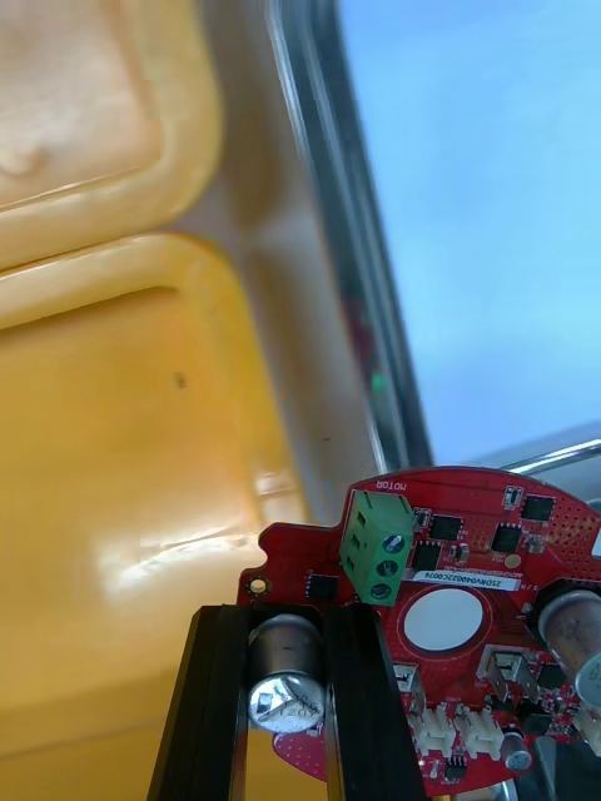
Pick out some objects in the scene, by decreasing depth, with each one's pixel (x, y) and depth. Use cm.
- yellow plastic tray: [145, 457], 23.6 cm
- yellow plastic tray: [110, 127], 18.1 cm

